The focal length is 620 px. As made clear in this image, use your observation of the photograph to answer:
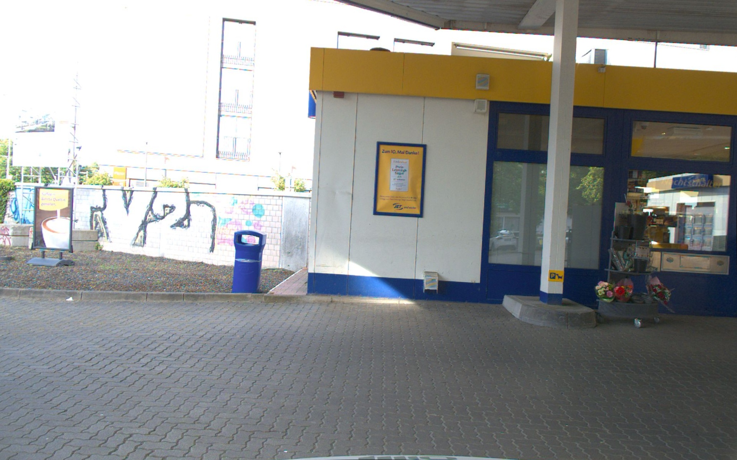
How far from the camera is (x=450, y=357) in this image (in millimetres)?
6340

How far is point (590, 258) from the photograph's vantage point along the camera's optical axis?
9.38 meters

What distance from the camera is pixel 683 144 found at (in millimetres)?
12261

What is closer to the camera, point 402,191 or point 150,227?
point 402,191

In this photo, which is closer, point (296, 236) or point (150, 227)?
point (296, 236)

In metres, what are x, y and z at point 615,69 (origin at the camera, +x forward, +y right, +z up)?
(9.17, 3.57, 2.21)

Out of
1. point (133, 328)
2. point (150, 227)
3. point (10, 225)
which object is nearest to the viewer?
point (133, 328)

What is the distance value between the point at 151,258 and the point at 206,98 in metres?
24.3

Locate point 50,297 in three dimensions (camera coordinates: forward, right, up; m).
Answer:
(9.37, -4.90, -1.03)

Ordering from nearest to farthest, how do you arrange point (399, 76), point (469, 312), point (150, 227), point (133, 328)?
point (133, 328) < point (469, 312) < point (399, 76) < point (150, 227)

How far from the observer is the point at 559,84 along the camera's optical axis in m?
8.45

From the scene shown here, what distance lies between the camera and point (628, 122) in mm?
9270

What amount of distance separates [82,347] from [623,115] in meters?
7.85

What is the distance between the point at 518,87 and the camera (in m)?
9.13

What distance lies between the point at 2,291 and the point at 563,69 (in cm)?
885

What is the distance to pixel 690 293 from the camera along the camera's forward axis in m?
9.31

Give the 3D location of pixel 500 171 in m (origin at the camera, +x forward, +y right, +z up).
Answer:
(9.34, 1.90, 0.79)

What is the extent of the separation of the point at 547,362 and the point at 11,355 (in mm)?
5388

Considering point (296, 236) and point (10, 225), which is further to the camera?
point (10, 225)

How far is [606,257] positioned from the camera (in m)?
9.27

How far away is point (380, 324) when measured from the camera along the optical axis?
773cm

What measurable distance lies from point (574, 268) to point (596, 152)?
1.69 metres

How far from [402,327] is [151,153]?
34223 millimetres
